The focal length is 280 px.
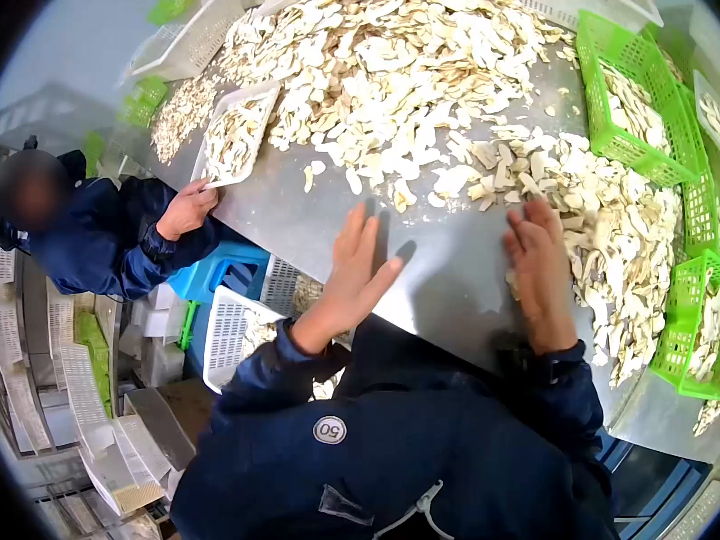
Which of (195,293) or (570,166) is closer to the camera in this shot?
(570,166)

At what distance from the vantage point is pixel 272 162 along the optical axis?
0.479m

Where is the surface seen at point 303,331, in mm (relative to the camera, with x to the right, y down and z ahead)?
(-68, 73, 321)

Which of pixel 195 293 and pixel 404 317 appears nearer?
pixel 404 317

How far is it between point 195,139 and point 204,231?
304 millimetres

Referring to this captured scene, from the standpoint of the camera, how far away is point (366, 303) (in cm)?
30.8

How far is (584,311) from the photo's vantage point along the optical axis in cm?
29.6

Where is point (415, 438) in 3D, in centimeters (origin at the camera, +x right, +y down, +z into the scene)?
(4.7, 14.7, 20.4)

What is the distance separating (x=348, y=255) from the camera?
346 mm

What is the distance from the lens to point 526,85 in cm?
33.5

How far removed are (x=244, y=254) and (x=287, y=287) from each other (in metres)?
0.228

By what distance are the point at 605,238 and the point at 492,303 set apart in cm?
19.8

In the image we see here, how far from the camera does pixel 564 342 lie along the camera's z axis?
23.8cm

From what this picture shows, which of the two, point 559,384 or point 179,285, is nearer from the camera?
point 559,384

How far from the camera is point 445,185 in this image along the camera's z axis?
37.3cm

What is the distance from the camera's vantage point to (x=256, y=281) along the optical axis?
44.29 inches

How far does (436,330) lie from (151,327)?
1709 mm

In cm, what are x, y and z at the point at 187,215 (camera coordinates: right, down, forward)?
(-35.1, -10.8, 47.1)

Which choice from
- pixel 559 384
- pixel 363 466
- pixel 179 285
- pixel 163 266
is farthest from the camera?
pixel 179 285

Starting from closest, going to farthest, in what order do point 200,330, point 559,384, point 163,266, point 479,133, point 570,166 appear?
point 559,384
point 570,166
point 479,133
point 163,266
point 200,330

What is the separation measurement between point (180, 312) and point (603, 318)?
1945 mm

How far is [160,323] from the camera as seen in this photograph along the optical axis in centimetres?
135.4

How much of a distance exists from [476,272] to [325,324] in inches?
8.21
